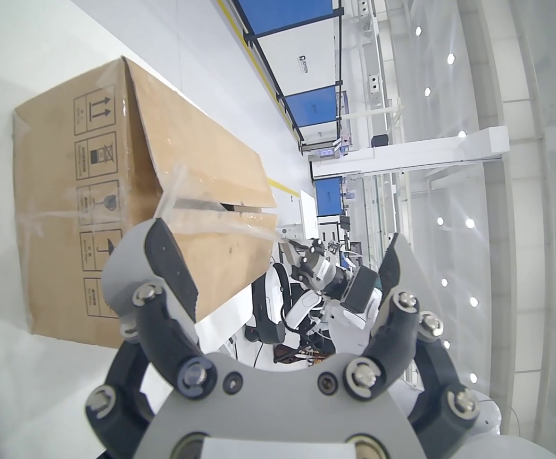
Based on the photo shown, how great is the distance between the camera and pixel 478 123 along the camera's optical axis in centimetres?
459.2

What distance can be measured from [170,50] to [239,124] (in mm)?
1000

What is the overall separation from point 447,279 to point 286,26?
21.173ft

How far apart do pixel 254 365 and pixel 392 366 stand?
2.474 m

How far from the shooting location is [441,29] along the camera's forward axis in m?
4.460

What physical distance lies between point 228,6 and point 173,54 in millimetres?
1300

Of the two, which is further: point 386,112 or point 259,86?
point 386,112

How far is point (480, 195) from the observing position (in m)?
5.031

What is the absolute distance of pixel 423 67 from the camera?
201.49 inches

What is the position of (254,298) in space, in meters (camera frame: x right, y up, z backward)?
(-0.193, -0.586, -1.920)

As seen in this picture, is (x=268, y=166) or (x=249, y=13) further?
(x=268, y=166)

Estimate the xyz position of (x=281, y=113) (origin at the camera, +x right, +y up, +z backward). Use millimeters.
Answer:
(60, 2094, -3981)

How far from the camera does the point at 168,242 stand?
0.321 ft

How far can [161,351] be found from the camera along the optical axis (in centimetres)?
6.8

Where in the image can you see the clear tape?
[172, 193]

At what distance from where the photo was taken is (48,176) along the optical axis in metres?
0.183

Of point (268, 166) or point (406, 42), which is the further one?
point (406, 42)

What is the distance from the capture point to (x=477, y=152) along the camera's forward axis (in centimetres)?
458.0
